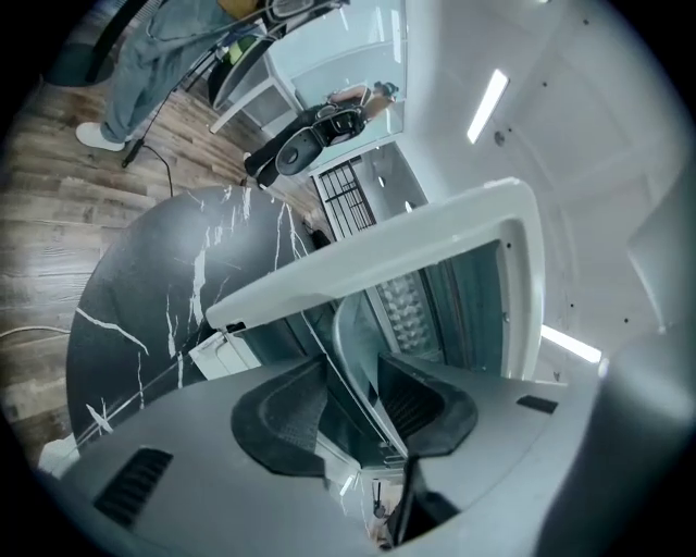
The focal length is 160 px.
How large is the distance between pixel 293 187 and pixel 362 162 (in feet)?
7.248

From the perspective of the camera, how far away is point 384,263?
81 millimetres

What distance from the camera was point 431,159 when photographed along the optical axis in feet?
9.319

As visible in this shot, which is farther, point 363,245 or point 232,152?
point 232,152

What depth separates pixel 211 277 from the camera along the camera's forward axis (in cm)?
14.9

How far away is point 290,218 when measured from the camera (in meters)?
0.381

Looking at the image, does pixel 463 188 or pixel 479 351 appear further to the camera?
pixel 463 188

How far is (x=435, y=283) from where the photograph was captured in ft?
0.859

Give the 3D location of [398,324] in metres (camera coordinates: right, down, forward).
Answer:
(0.107, 0.112, 0.360)

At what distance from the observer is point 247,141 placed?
1405 millimetres

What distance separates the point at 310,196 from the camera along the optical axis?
2.886 meters

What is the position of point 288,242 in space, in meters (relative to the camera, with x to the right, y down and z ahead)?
(-0.134, -0.072, 0.334)

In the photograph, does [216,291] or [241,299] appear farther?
[216,291]

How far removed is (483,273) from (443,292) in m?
0.163

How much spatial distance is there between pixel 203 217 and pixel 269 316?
6.64 inches

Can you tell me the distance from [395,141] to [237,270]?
4101 millimetres

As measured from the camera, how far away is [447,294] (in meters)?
0.245

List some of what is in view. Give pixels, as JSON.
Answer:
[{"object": "metal baking tray", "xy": [353, 326]}]
